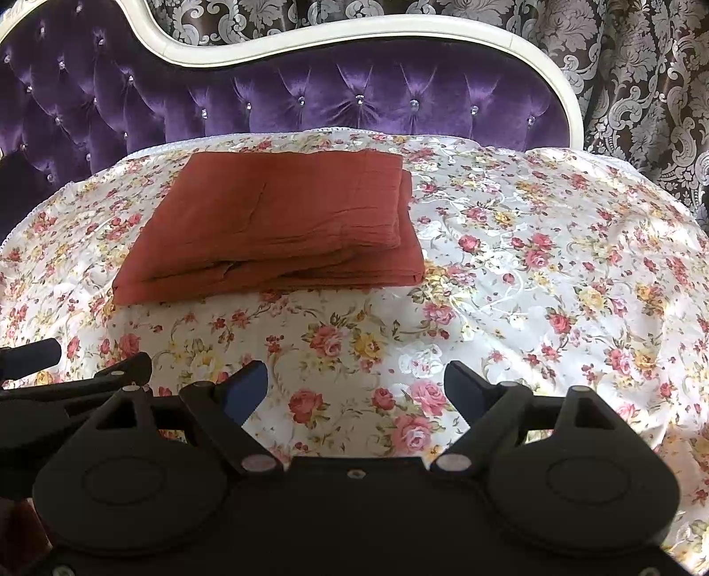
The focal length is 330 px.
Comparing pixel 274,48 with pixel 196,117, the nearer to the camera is pixel 274,48.
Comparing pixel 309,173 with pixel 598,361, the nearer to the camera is pixel 598,361.
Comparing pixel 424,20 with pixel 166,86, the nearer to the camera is pixel 424,20.
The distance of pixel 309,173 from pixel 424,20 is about 34cm.
